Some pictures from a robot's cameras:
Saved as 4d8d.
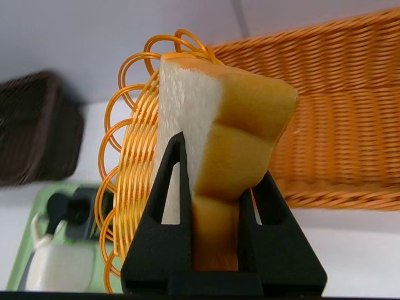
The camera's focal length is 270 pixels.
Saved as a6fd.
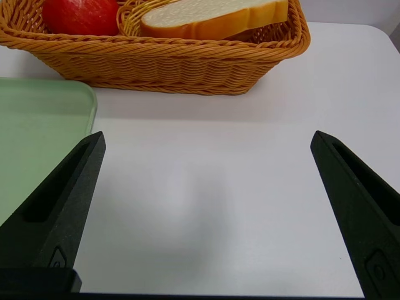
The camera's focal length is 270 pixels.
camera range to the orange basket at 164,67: 10.9 in
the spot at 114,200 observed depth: 9.5 in
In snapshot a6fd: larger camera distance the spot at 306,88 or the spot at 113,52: the spot at 306,88
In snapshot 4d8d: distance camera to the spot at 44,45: 15.1 in
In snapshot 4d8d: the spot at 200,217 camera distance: 3.7 in
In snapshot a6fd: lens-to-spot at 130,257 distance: 8.5 in
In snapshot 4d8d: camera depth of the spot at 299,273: 2.8 in
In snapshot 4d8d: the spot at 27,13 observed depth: 13.0 in
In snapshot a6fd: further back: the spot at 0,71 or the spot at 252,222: the spot at 0,71
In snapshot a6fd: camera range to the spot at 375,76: 15.2 in
